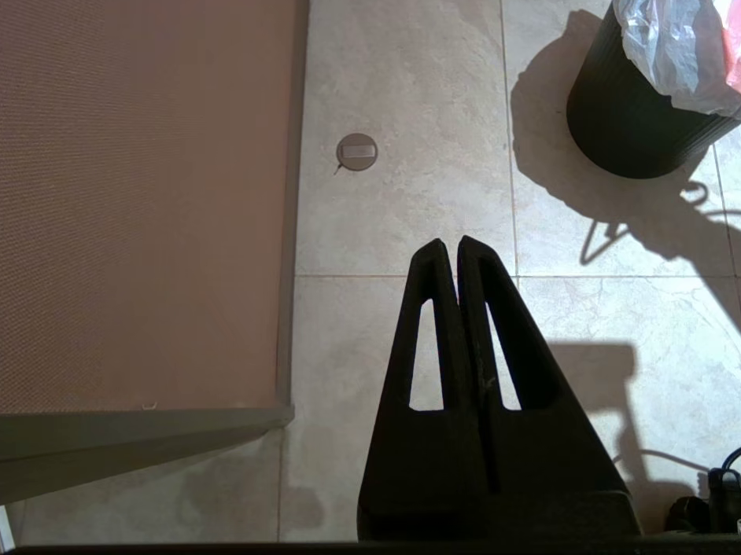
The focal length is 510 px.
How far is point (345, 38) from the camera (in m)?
0.825
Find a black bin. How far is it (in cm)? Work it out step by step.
Position in the image: (627, 123)
Edge pixels: (580, 66), (686, 160)
Size in the image = sqrt((686 - 580)**2 + (160 - 66)**2) = 142 px
Actual size ~ 19.4 cm
Depth = focal length * actual size / size in the image = 510 * 19.4 / 142 = 69.7 cm
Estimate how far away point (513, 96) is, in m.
0.810
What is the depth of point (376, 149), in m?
0.769
